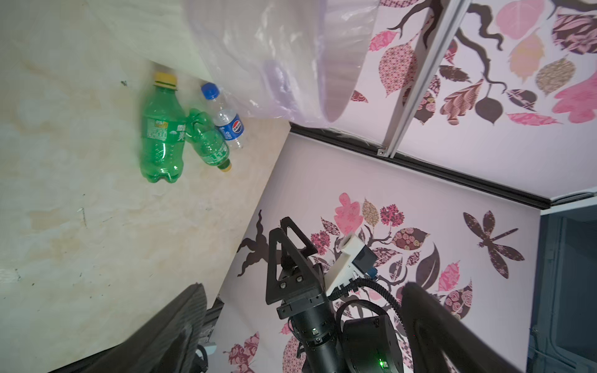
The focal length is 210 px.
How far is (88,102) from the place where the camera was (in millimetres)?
271

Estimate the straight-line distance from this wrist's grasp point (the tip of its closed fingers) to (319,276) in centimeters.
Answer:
19.9

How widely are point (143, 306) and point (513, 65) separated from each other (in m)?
0.882

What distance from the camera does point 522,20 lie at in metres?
0.338

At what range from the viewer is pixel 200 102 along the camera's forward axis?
432 mm

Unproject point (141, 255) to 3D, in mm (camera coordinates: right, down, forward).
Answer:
(-317, 144, 409)

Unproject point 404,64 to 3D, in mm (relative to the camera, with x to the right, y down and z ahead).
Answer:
(247, -254, 500)

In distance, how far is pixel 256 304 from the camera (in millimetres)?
774

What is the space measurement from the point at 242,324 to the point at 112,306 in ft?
1.605

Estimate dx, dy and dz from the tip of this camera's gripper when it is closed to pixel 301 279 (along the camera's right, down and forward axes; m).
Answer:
(0.000, 0.064, 0.156)

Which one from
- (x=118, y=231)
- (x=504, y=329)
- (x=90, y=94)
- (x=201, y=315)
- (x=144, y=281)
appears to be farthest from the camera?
(x=504, y=329)

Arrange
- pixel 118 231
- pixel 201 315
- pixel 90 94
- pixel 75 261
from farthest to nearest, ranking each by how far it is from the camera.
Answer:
pixel 118 231
pixel 75 261
pixel 90 94
pixel 201 315

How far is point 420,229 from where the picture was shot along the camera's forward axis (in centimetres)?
75.5

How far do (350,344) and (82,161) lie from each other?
0.424 m

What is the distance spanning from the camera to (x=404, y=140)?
0.751 metres

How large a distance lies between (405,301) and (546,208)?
3.228ft

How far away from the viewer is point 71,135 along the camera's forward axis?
26.5 centimetres

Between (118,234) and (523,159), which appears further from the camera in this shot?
(523,159)

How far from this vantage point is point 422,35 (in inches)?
16.82

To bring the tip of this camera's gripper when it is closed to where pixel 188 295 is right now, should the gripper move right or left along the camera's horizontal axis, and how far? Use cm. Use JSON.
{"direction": "left", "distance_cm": 4.6}

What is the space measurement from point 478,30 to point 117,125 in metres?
0.623

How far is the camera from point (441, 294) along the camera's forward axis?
0.683 meters

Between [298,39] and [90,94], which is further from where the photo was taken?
[90,94]

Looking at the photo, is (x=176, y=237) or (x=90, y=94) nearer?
(x=90, y=94)

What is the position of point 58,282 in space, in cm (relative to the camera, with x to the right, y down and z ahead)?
(-35.0, 14.1, 29.9)

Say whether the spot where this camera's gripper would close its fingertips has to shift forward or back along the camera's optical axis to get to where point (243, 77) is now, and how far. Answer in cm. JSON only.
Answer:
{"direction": "forward", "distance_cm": 8.1}

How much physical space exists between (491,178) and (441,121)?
12.96 inches
